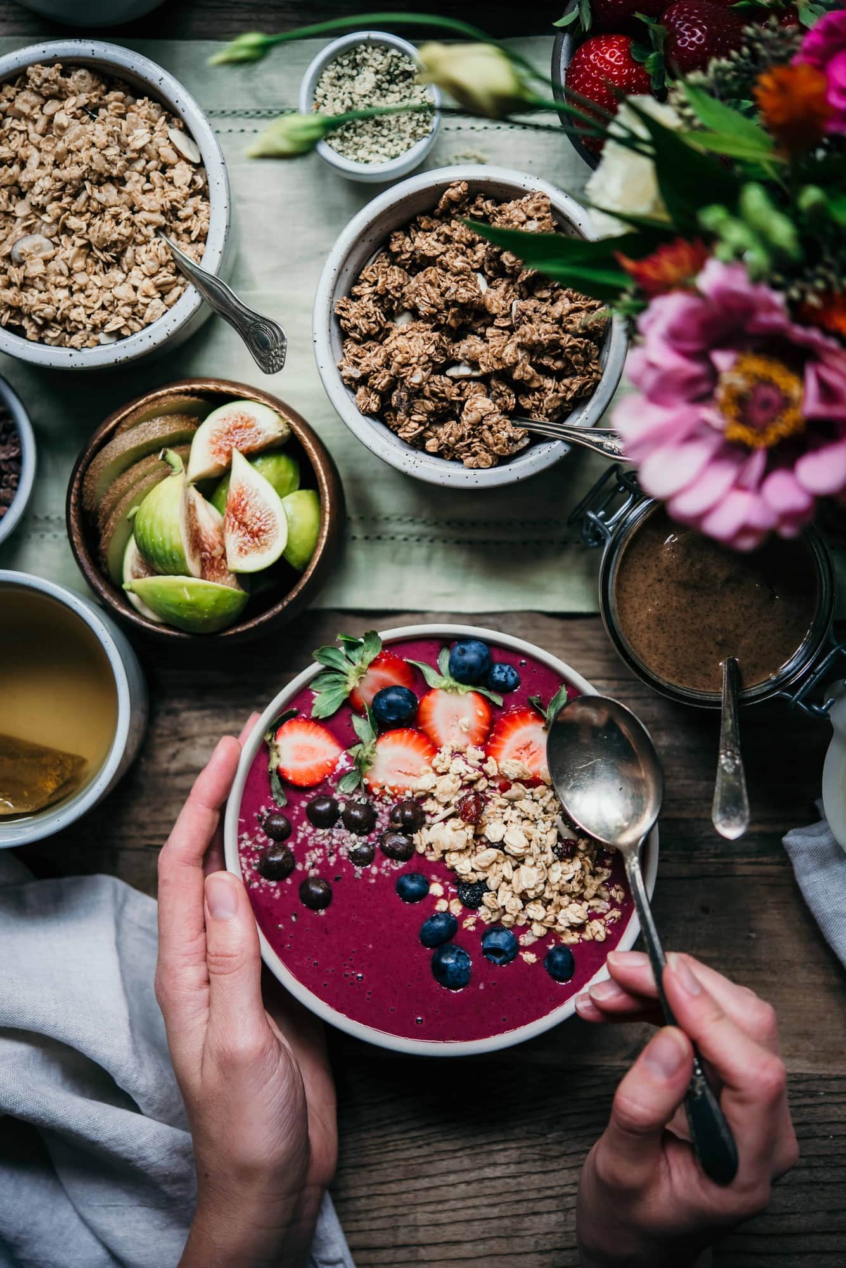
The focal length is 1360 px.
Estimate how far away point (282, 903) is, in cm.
53.1
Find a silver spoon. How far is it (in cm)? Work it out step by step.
Location: (622, 821)
Edges: (584, 696), (725, 1183)
Apparent size = √((725 - 584)² + (1183 - 696)²) = 507 px
Real size ≈ 19.2 cm
Depth = focal length × real size / apparent size = 1360 × 19.2 / 507 = 51.5 cm
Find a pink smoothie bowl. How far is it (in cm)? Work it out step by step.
Location: (384, 929)
Edges: (312, 663), (456, 1055)
Apparent size = √((456 - 312)² + (1055 - 663)²) = 418 px
Real size ≈ 16.3 cm
Depth = focal length × real size / apparent size = 1360 × 16.3 / 418 = 53.0 cm
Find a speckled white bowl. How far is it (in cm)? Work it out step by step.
Location: (367, 247)
Edges: (413, 176), (481, 485)
Apparent size = √((481 - 413)² + (485 - 176)²) = 316 px
Real size ≈ 12.2 cm
Depth = focal length × real size / apparent size = 1360 × 12.2 / 316 = 52.5 cm
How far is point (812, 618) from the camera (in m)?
0.515
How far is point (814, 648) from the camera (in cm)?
51.5
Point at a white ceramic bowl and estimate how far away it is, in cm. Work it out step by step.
Location: (304, 990)
Edges: (388, 633), (441, 1055)
Apparent size = √((441 - 388)² + (1055 - 633)²) = 425 px
Real size ≈ 16.4 cm
Depth = focal length × real size / apparent size = 1360 × 16.4 / 425 = 52.5 cm
